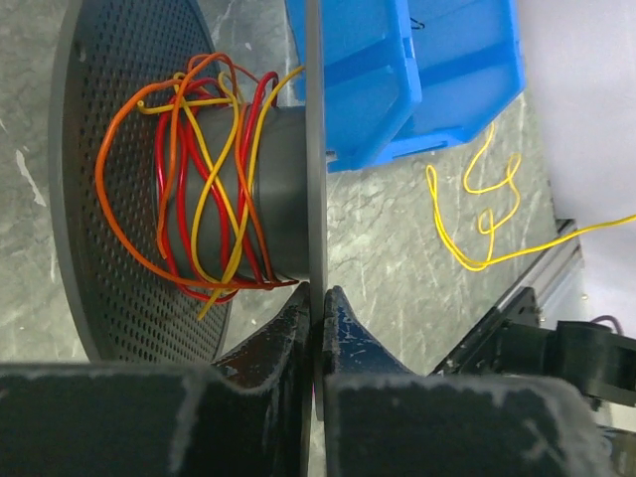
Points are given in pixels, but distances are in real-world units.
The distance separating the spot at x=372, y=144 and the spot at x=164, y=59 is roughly 14 centimeters.
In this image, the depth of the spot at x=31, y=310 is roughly 23 centimeters.
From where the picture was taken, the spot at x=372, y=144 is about 29 centimeters away.
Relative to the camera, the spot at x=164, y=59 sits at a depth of 19 centimeters.
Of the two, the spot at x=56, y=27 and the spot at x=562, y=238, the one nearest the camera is the spot at x=56, y=27.
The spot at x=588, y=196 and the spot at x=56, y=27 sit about 71 centimeters from each other.
